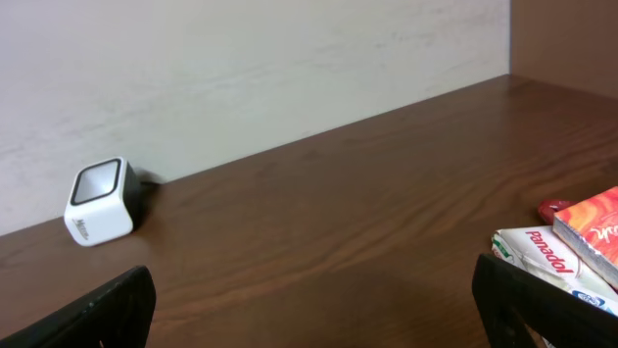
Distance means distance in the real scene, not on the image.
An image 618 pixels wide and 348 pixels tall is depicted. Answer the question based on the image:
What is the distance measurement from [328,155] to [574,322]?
474mm

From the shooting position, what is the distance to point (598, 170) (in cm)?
35.2

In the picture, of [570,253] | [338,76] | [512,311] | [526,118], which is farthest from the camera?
[338,76]

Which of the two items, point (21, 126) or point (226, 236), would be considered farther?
point (21, 126)

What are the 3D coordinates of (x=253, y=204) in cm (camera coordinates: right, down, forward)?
(-8.1, 4.4, 45.9)

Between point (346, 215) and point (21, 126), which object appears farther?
point (21, 126)

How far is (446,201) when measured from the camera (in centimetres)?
36.9

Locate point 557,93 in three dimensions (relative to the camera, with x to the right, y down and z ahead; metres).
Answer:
(0.413, -0.134, 0.526)

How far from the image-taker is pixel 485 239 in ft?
1.01

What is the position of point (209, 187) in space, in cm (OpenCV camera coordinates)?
(-16.9, 2.3, 53.6)

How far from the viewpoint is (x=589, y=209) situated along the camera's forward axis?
238 mm

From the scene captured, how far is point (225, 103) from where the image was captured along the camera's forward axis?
22.02 inches

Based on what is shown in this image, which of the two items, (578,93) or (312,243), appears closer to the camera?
(312,243)

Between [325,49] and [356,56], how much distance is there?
0.06 m

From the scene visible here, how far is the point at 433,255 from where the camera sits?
1.009ft

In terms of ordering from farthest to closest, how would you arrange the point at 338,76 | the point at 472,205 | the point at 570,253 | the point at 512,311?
the point at 338,76 → the point at 472,205 → the point at 570,253 → the point at 512,311

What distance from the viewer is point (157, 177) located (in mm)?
594

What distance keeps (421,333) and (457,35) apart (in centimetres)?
55.5

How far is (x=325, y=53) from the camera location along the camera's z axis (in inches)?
21.98

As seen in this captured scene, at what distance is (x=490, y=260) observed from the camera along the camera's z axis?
8.8cm

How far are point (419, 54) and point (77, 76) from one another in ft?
1.93

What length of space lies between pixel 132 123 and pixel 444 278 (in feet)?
1.73

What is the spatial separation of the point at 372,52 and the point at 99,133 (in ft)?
1.64
